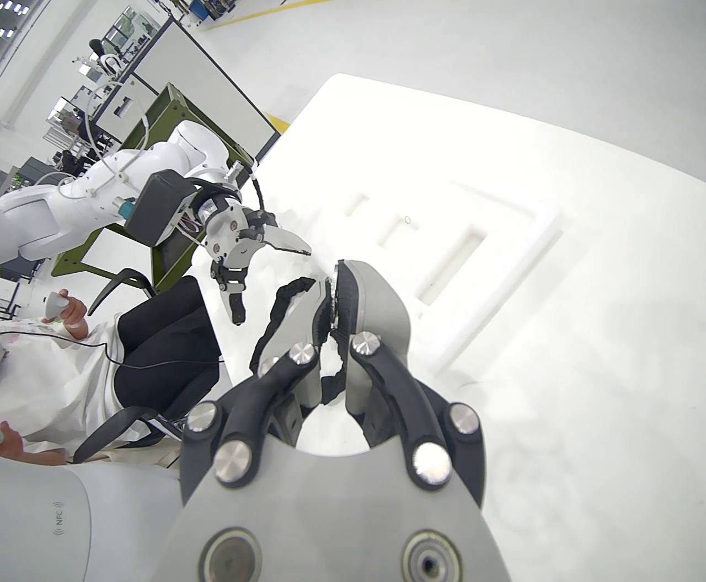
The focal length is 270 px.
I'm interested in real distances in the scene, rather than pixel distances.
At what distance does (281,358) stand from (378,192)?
0.351m

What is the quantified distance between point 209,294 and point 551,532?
2.163ft

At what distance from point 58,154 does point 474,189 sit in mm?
5926

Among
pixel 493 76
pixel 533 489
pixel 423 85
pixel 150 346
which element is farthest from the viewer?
pixel 423 85

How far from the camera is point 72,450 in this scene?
0.645 m

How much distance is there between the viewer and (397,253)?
0.334 m

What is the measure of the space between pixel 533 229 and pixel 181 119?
0.925m

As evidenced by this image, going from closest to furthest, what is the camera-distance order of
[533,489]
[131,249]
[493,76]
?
[533,489]
[493,76]
[131,249]

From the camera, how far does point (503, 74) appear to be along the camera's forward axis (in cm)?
108.3

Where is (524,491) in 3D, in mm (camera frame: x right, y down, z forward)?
(165, 186, 216)

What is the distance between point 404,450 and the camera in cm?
6.1

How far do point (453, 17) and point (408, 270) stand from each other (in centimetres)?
195.9

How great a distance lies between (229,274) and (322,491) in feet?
1.007

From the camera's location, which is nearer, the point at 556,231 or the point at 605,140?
the point at 556,231

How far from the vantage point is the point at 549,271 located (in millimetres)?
258

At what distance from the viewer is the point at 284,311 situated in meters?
0.444

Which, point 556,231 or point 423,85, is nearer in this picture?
point 556,231

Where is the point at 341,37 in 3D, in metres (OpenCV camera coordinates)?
(0.012, -1.997, 2.011)

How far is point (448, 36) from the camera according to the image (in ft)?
4.443

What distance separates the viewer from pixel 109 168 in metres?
0.337

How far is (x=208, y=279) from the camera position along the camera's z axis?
2.061ft

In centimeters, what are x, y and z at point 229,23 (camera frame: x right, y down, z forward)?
(-175.3, -415.3, 388.1)

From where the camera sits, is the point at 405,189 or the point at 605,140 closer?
the point at 405,189
